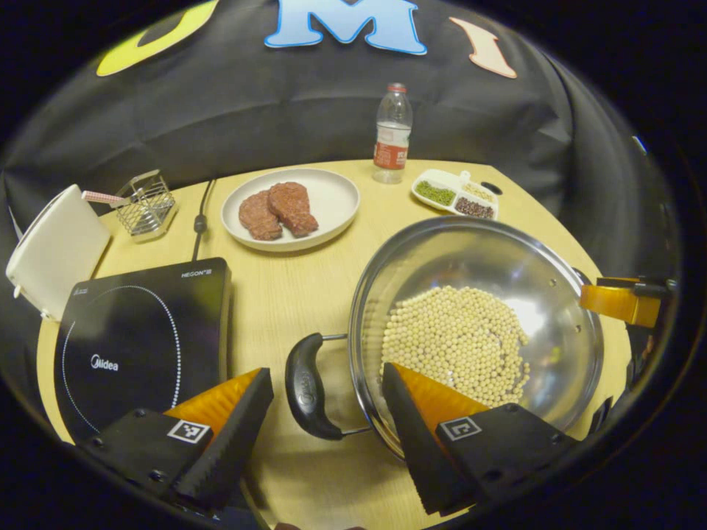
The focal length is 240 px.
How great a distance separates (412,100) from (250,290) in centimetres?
54.5

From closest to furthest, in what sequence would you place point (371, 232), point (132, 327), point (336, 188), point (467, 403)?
point (467, 403) < point (132, 327) < point (371, 232) < point (336, 188)

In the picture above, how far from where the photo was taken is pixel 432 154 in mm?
532

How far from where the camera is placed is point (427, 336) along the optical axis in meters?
0.21

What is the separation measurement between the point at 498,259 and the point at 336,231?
20.0cm

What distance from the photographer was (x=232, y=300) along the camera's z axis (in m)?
0.23

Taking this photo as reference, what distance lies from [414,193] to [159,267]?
38.9 cm

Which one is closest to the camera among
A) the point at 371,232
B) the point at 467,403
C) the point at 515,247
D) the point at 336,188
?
the point at 467,403

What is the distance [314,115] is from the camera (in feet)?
1.28

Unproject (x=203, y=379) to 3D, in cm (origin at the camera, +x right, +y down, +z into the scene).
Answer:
(-10.8, 9.9, 13.0)

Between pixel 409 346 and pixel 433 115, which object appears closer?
pixel 409 346

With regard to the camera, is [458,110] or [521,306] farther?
[458,110]

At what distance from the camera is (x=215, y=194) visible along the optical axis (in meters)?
0.39

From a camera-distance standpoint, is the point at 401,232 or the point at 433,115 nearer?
the point at 401,232

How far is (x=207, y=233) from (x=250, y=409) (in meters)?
0.31

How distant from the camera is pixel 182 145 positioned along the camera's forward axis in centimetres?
33.0

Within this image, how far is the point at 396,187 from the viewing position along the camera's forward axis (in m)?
0.42

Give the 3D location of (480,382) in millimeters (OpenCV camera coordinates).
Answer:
(125, 124, 174)

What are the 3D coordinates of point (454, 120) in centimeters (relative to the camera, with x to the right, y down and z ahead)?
(27.0, -40.8, 44.8)

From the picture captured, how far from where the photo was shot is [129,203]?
0.741ft

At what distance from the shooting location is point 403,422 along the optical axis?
89mm

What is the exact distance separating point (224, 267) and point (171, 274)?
64 mm

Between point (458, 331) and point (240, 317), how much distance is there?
0.741 ft
